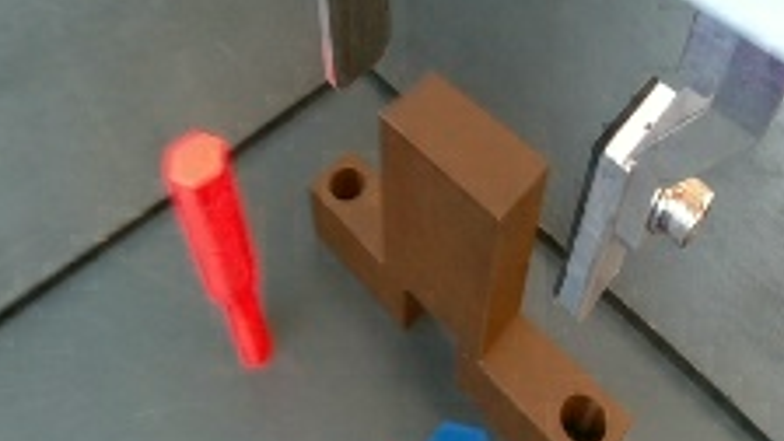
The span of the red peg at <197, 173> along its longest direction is 10.0 centimeters.
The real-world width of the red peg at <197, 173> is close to 2.1 centimeters.
